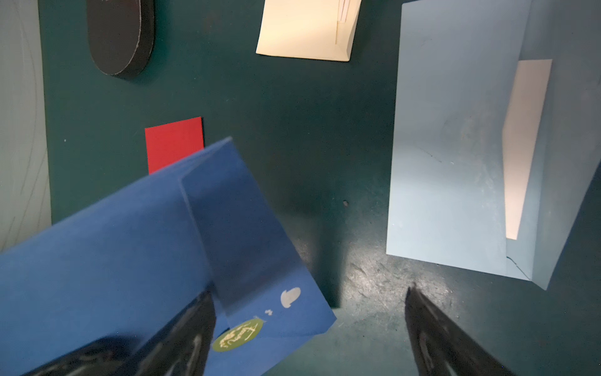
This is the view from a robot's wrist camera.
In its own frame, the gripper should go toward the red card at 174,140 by 18.7 cm left and 0.8 cm up.
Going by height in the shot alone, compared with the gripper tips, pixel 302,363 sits lower.
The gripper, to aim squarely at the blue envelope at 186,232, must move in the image up.
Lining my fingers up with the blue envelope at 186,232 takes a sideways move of 4.7 cm left.
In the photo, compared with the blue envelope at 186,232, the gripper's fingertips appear lower.
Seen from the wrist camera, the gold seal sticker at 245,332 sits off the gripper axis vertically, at 4.6 cm down.
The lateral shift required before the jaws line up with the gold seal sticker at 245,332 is 3.8 cm left.
